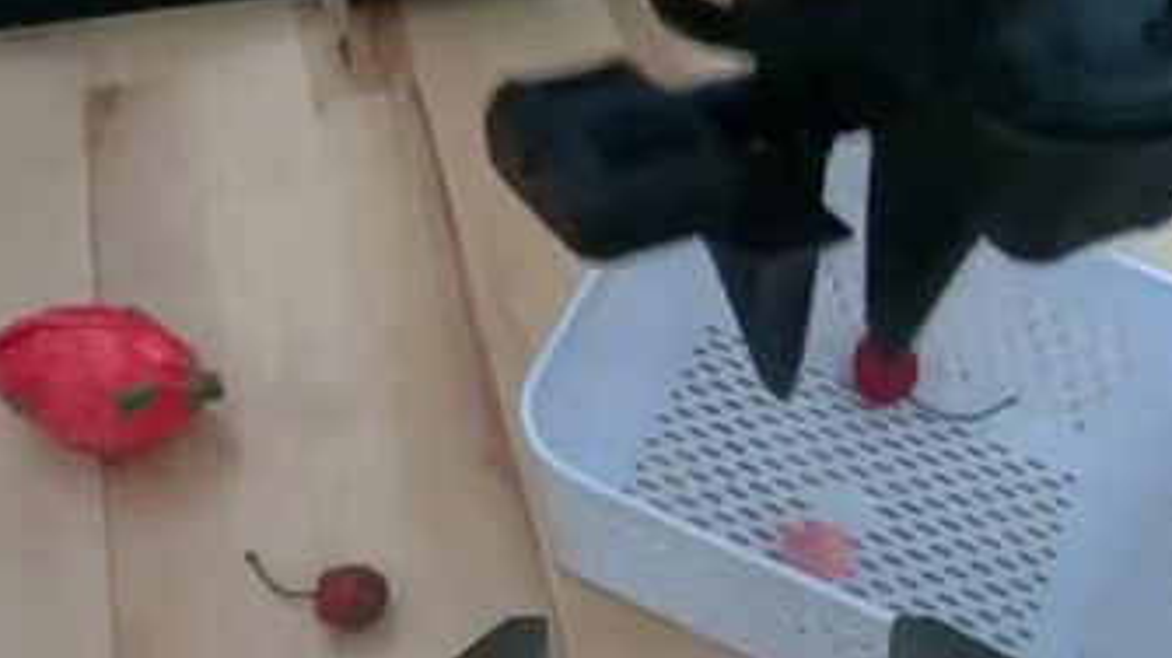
- Where would the red fruit at pixel (103, 379) land, top or bottom, once the image is given a quarter-turn clockwise?
= top
- If the robot turns its camera a little to the left, does the red cherry at pixel (872, 386) move toward the middle of the view?
= no
- If I put my fingers on the right side of the red cherry at pixel (872, 386), from the camera's view, are they between the red cherry at pixel (872, 386) and the red fruit at pixel (103, 379)?
= no
